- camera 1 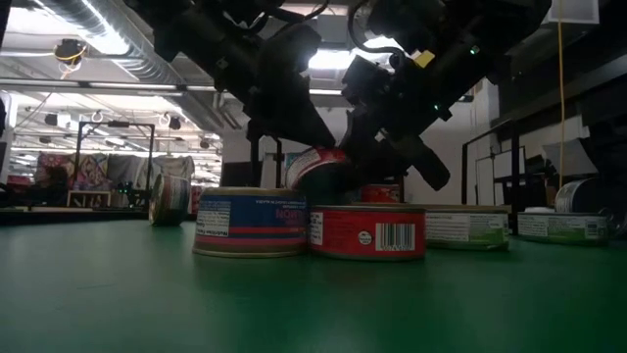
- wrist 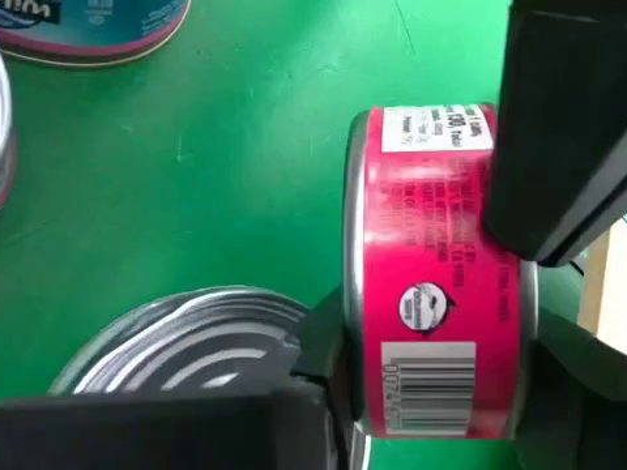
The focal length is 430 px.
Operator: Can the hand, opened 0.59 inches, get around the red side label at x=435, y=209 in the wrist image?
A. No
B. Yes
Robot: A
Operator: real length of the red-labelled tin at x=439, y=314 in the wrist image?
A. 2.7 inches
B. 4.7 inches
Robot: A
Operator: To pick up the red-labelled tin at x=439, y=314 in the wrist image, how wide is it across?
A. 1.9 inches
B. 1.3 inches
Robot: B
